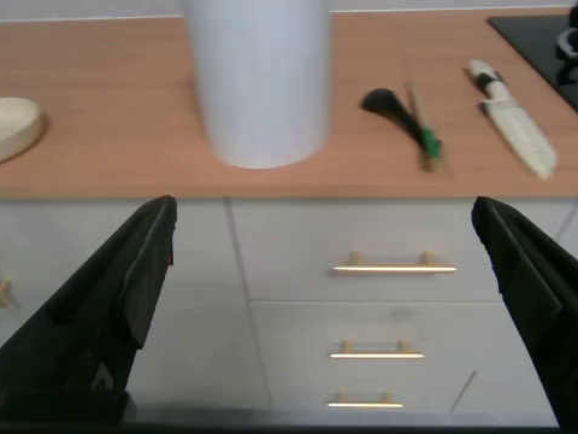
From where the camera stands, is point x=34, y=291 or point x=440, y=134 closer?
Answer: Pretty sure it's point x=440, y=134.
Give me the range from the camera to point x=263, y=353.
Answer: It's about 611 mm away.
Based on this photo, what's the distance between point x=375, y=330 and point x=395, y=45?
Answer: roughly 423 mm
Give me the depth of point x=364, y=192.
Answer: Point x=364, y=192 sits about 362 mm away.
